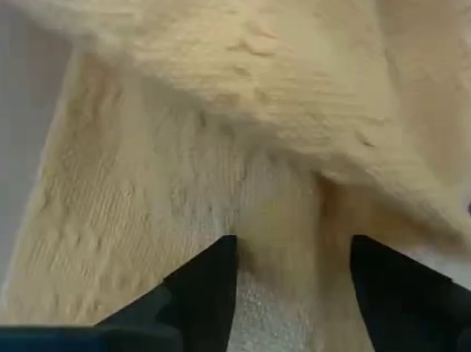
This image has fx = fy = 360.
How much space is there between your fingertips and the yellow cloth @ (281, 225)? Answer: It's 1.0 centimeters.
